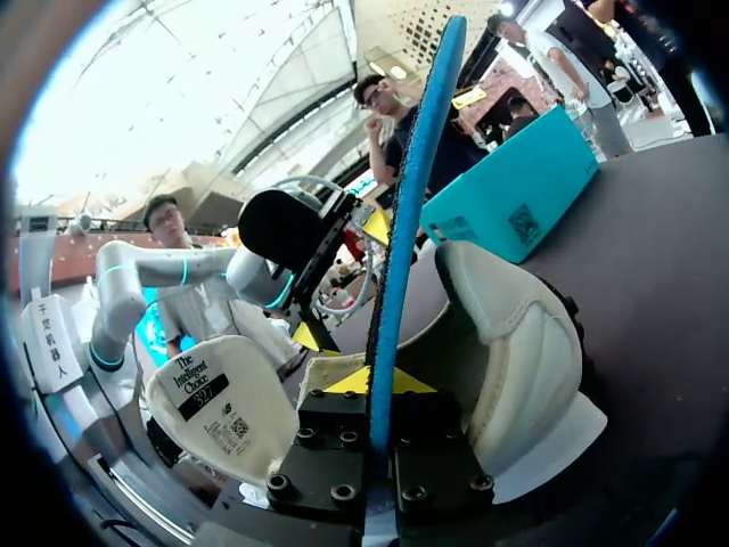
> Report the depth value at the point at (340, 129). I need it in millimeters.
about 5739 mm
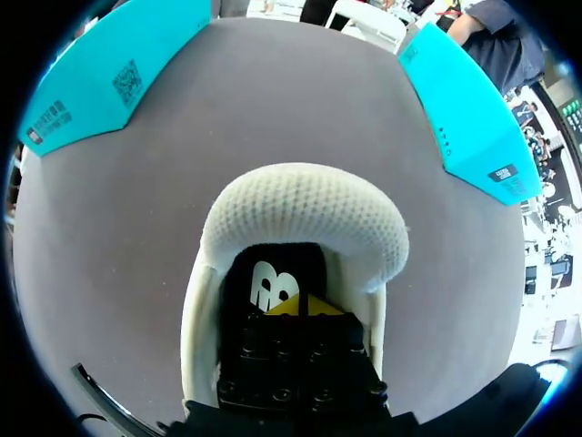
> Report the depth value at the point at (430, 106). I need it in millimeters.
about 217 mm
